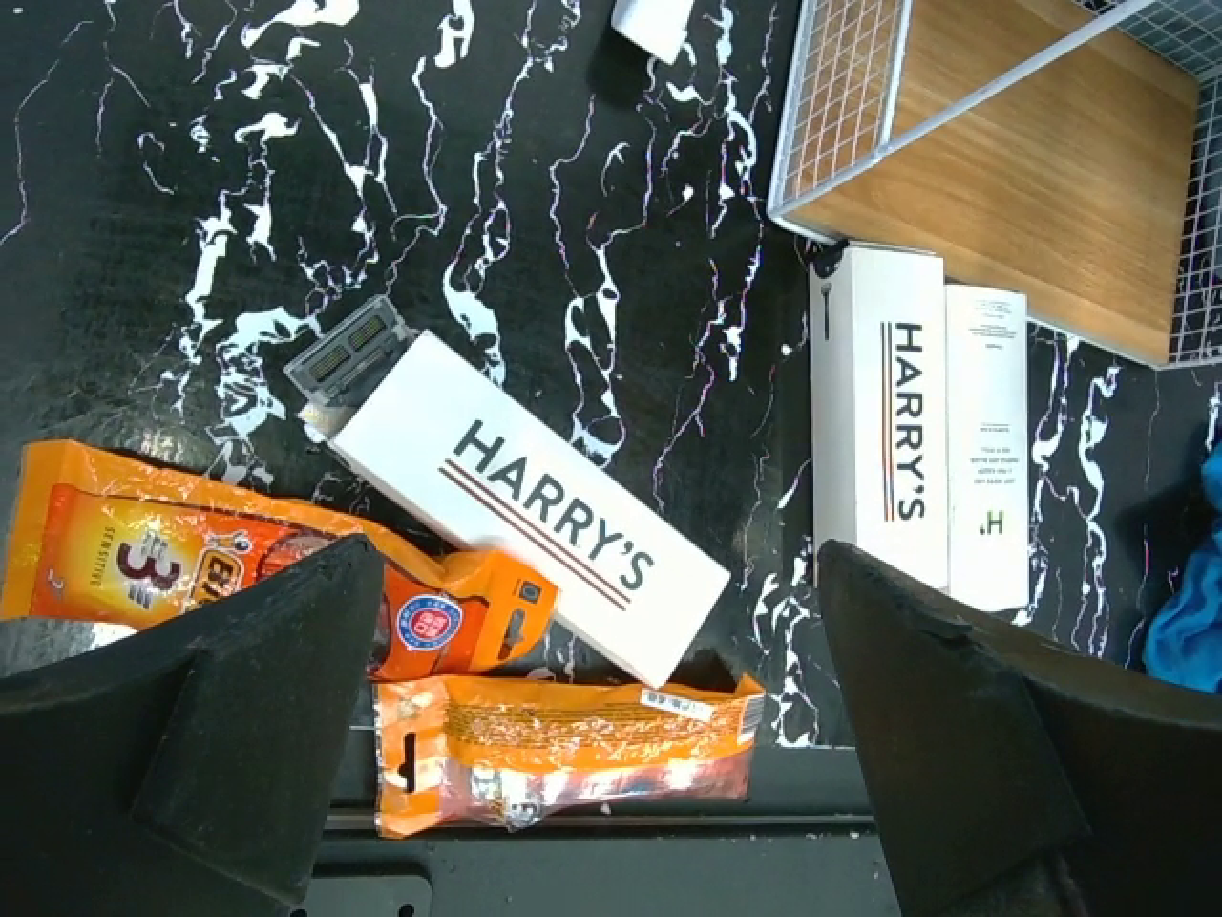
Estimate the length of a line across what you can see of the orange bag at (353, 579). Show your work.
Physical size ≈ 18.0 cm
Opposite edges: (13, 526), (551, 610)
Apparent size = √((551 - 13)² + (610 - 526)²) = 545 px
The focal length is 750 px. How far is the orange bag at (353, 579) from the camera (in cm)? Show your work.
Distance = focal length × physical size / apparent size = 750 × 18.0 / 545 = 24.8 cm
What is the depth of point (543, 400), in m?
0.33
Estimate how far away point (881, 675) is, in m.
0.12
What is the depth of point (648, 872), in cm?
34.1
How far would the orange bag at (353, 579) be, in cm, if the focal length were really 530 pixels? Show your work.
Distance = focal length × physical size / apparent size = 530 × 18.0 / 545 = 17.5 cm
